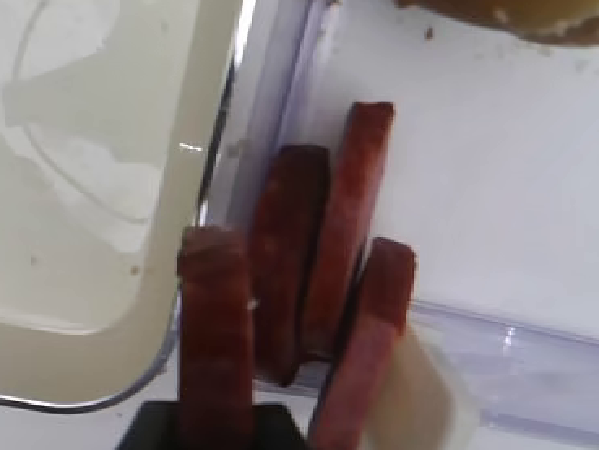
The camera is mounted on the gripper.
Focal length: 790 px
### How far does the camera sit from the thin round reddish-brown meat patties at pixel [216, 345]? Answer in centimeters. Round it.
10 cm, roughly.

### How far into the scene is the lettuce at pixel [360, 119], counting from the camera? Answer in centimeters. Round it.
I don't see any lettuce in this image.

